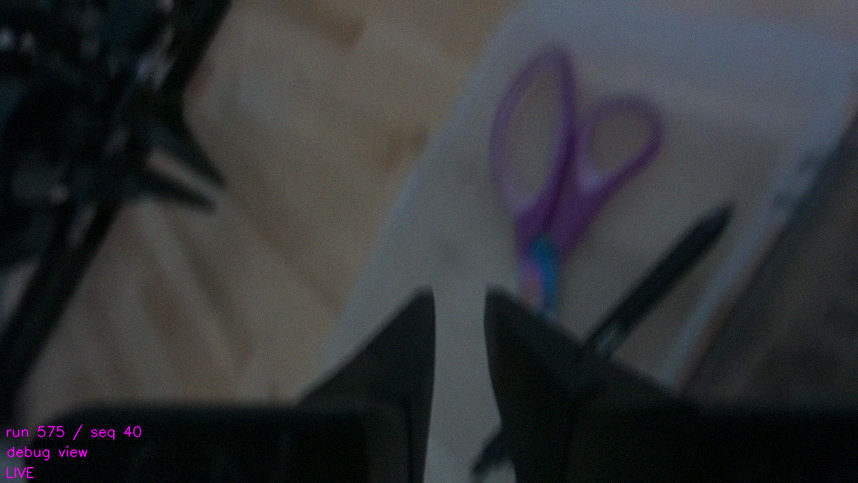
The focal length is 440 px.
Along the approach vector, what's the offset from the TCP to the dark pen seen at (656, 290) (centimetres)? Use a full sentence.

Along the gripper's pointing direction, the dark pen seen at (656, 290) lies ahead of the fingertips by 5.7 centimetres.

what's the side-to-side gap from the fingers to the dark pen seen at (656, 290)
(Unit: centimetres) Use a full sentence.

Laterally, the dark pen seen at (656, 290) lies away from the gripper tips by 8.0 centimetres to the right.

